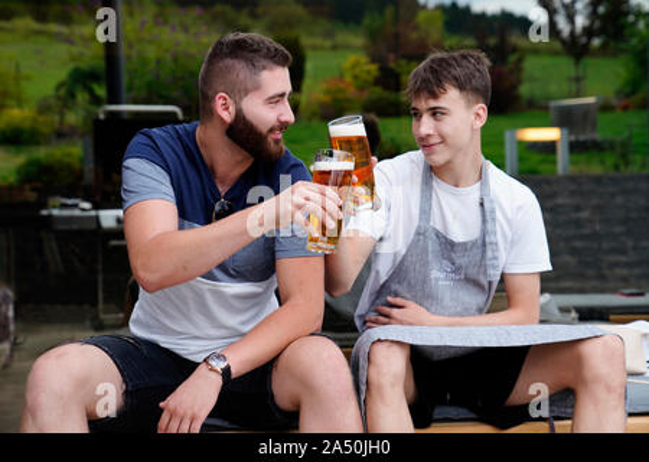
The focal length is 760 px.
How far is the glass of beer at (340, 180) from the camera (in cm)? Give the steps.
Edge pixels: (333, 149), (322, 252)
Physical size ~ 22.8 cm
Size in pixels = sqrt((333 - 322)**2 + (252 - 149)**2) = 104 px
Depth = focal length * physical size / size in pixels = 760 * 22.8 / 104 = 166.6 cm
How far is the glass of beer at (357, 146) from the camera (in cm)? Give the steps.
Edge pixels: (343, 115), (365, 208)
Physical size ~ 21.7 cm
Size in pixels = sqrt((365 - 343)**2 + (208 - 115)**2) = 96 px
Depth = focal length * physical size / size in pixels = 760 * 21.7 / 96 = 171.8 cm
